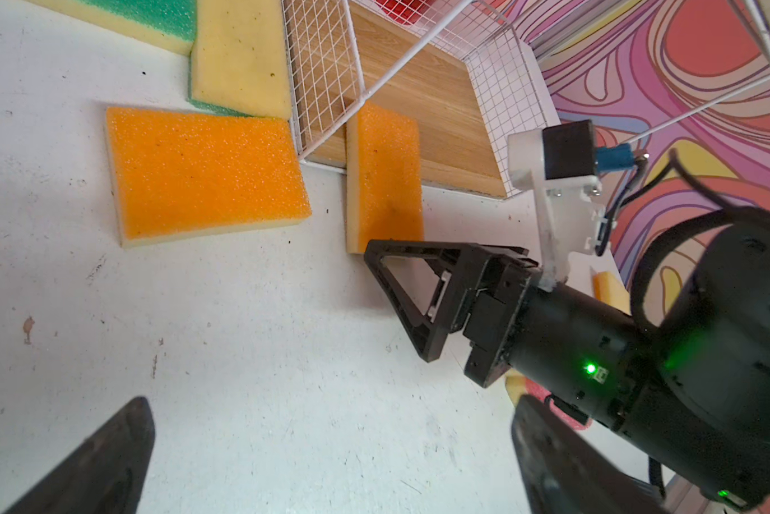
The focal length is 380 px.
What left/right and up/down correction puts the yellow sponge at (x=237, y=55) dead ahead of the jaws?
6.4 centimeters to the left, then 5.7 centimeters up
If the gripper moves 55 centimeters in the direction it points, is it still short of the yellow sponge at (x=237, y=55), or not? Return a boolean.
false
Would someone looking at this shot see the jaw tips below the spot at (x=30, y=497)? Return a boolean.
false
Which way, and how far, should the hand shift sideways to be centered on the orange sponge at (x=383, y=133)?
4.6 centimeters to the right
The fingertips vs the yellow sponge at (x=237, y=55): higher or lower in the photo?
lower
